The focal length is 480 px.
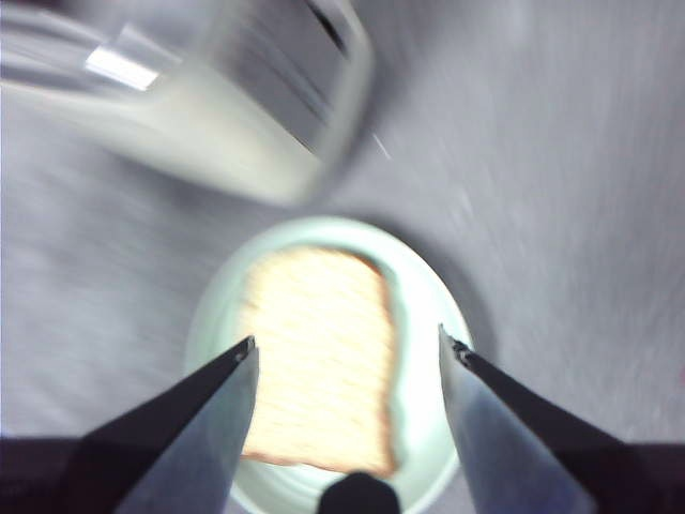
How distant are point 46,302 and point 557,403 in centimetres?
43.1

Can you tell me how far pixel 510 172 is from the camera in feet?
1.05

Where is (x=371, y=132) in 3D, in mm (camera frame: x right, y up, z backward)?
(15, 92, -358)

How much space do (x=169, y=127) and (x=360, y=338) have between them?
0.17m

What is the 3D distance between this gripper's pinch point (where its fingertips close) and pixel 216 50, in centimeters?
15.7

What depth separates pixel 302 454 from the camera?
12.27 inches

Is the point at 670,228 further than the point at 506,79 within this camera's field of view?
No

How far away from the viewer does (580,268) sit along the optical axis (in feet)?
0.96

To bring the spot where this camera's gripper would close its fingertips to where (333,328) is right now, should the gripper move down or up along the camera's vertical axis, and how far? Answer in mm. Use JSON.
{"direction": "down", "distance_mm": 22}

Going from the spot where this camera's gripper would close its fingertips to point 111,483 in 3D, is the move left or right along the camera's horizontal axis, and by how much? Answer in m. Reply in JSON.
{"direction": "left", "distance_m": 0.031}

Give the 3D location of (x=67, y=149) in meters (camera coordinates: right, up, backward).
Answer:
(-0.272, 0.102, -0.465)

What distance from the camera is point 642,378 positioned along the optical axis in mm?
273

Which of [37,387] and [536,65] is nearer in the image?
[536,65]

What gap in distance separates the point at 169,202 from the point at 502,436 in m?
0.38

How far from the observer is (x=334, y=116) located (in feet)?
1.06

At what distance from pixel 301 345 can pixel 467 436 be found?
0.730ft

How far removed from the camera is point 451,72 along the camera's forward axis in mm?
344

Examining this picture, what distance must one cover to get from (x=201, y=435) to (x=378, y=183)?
0.28 metres

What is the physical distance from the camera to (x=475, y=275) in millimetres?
315

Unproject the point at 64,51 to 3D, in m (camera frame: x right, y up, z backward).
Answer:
(-0.125, 0.089, -0.211)

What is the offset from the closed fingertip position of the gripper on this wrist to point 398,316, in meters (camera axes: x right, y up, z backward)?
(0.032, -0.015, -0.189)

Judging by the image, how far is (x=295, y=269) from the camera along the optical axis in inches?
13.10

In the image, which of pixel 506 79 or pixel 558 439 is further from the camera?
pixel 506 79

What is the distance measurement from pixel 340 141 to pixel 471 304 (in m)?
0.14

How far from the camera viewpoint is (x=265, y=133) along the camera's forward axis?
0.896 ft

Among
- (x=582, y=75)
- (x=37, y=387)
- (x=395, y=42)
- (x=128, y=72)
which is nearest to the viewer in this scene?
(x=128, y=72)

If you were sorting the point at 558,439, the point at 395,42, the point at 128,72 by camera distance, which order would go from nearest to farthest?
the point at 558,439 → the point at 128,72 → the point at 395,42
